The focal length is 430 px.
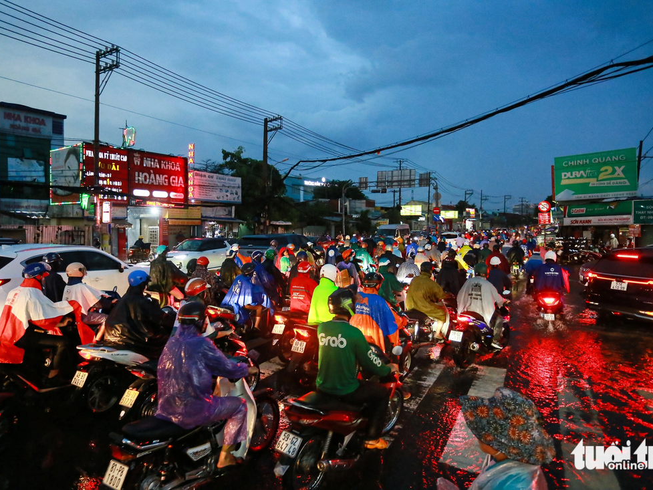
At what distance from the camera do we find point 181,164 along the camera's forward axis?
1147 inches

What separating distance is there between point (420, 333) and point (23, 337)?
5304 millimetres

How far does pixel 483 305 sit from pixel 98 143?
19420 millimetres

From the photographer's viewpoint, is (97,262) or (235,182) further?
(235,182)

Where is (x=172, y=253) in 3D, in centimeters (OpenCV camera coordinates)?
(-600, 34, 1687)

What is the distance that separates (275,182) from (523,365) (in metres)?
38.8

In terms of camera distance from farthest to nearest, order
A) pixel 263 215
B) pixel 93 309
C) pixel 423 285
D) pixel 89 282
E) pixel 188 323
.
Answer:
pixel 263 215 > pixel 89 282 > pixel 423 285 > pixel 93 309 > pixel 188 323

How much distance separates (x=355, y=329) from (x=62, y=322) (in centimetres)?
379

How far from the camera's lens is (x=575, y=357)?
7.31 m

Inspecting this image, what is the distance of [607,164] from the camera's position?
99.1 ft

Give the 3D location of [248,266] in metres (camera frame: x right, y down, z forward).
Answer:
(-1.28, 0.35, 7.16)

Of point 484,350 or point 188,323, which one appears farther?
point 484,350

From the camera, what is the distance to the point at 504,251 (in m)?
19.0

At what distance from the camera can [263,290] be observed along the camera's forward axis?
7539mm

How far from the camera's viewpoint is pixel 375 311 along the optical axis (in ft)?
16.7

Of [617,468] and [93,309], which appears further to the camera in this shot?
[93,309]

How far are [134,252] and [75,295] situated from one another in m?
20.3

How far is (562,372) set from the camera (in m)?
6.55

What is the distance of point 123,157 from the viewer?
1028 inches

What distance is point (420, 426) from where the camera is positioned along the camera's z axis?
476 cm

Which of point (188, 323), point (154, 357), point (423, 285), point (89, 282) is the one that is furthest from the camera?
point (89, 282)

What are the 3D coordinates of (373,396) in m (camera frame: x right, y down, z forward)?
(0.39, 1.27, 3.62)

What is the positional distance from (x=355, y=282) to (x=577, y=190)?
2992 cm
